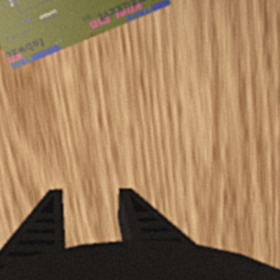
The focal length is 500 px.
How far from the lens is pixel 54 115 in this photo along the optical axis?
1.303 ft

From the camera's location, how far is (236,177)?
0.446 metres

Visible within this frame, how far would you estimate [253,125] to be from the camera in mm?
428

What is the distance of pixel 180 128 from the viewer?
41.9cm

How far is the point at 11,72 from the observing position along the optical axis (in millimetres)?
377

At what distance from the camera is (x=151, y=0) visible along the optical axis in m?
0.343
